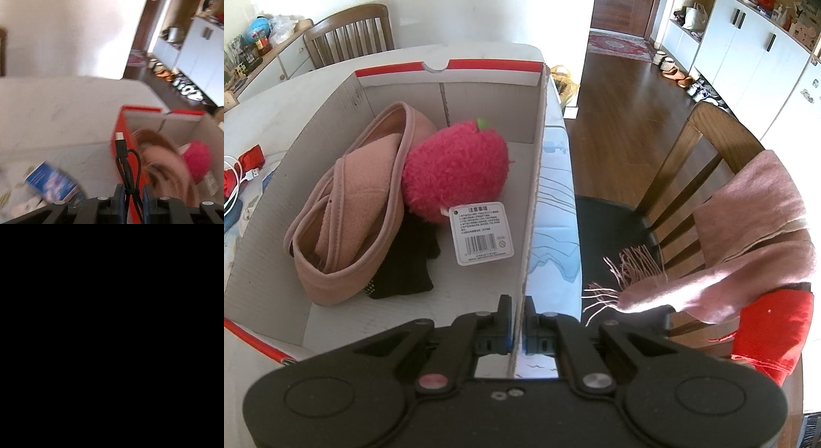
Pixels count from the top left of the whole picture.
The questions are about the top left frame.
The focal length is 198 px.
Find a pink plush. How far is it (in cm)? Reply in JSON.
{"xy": [195, 160], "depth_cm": 36.1}
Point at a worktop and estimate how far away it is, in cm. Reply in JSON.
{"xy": [29, 113], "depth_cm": 43.5}
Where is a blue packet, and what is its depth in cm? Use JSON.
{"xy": [50, 183], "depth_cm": 30.2}
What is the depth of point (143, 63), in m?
2.839
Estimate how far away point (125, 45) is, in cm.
131.8
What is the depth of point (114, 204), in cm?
10.1
